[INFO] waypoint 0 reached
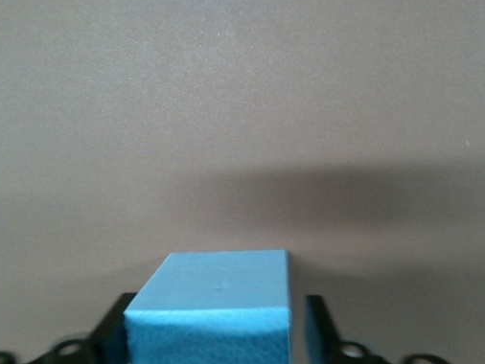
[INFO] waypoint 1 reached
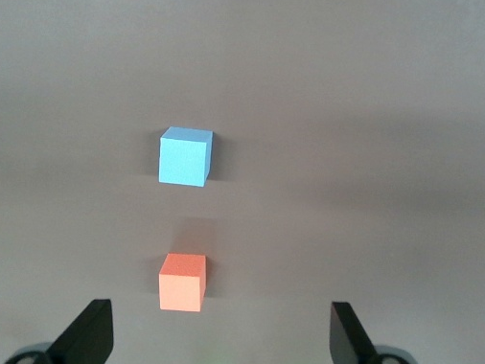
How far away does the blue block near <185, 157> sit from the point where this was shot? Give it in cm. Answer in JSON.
{"answer_cm": 46.8}
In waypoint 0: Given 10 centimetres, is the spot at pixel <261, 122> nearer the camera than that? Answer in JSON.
{"answer": false}
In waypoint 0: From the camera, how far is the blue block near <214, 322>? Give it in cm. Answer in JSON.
{"answer_cm": 12.9}
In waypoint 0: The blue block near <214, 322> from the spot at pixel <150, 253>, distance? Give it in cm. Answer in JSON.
{"answer_cm": 7.3}
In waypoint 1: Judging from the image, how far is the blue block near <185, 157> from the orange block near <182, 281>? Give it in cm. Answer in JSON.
{"answer_cm": 19.2}
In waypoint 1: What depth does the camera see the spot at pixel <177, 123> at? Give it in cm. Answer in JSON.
{"answer_cm": 51.8}
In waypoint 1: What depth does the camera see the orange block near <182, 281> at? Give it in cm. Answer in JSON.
{"answer_cm": 54.5}
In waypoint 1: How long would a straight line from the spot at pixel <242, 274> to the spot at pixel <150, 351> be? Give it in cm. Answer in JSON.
{"answer_cm": 23.8}
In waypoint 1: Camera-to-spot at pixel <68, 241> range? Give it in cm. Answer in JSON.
{"answer_cm": 59.7}
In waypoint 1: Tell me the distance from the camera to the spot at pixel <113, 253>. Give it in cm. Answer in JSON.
{"answer_cm": 60.1}
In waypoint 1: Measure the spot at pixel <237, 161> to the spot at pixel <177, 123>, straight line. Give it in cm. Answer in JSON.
{"answer_cm": 9.9}
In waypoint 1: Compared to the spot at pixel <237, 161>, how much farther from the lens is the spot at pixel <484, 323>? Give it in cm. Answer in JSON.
{"answer_cm": 8.8}
